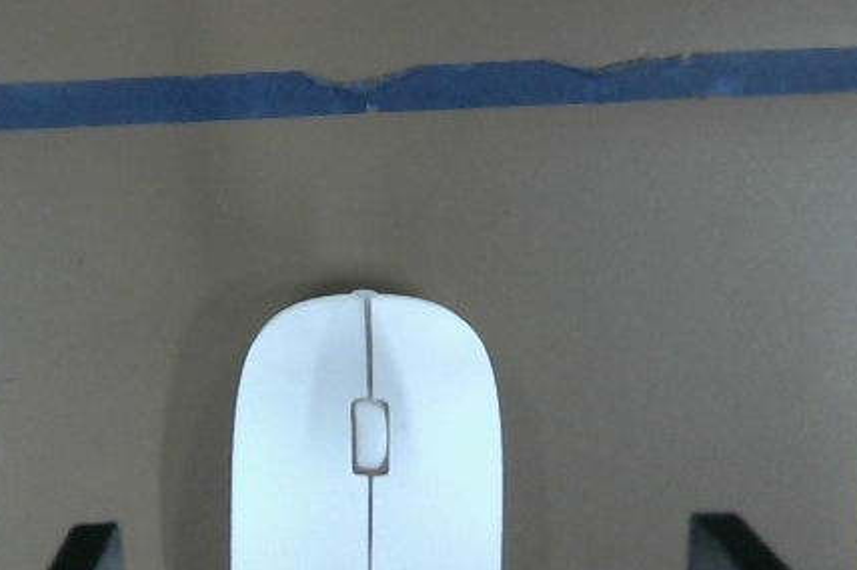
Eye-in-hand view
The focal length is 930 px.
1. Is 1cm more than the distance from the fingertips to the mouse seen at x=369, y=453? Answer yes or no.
no
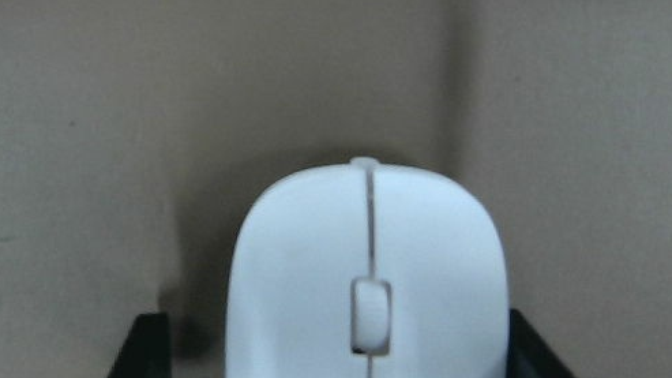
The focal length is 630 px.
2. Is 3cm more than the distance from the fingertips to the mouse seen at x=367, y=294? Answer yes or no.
no
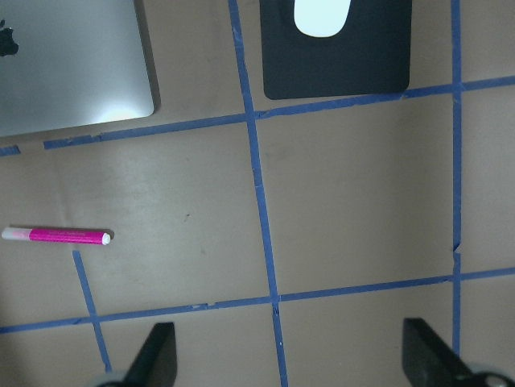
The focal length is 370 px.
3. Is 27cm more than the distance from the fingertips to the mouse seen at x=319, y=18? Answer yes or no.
no
